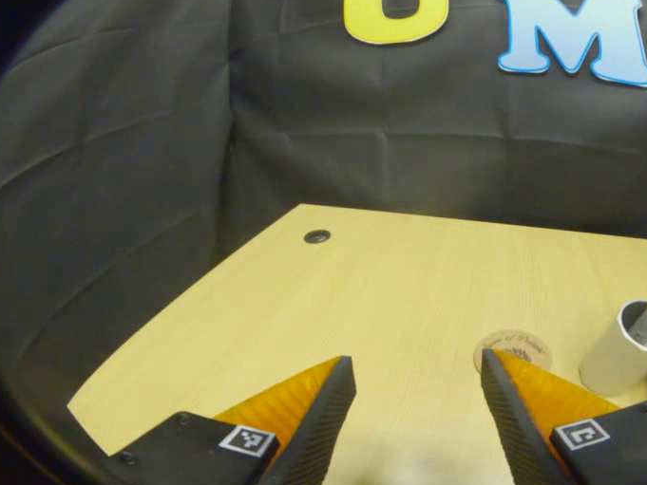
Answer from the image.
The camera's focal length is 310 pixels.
Does pixel [233, 327] sit beyond the 100 cm mark from the camera?
Options: Yes | No
No

Does pixel [313, 236] sit beyond the 30 cm mark from the camera?
Options: Yes | No
Yes

Does the pale wooden worktop at [374, 281] sit beyond the 80 cm mark from the camera?
Options: Yes | No
No

Does pixel [307, 354] sit beyond the 80 cm mark from the camera?
Options: No | Yes
No

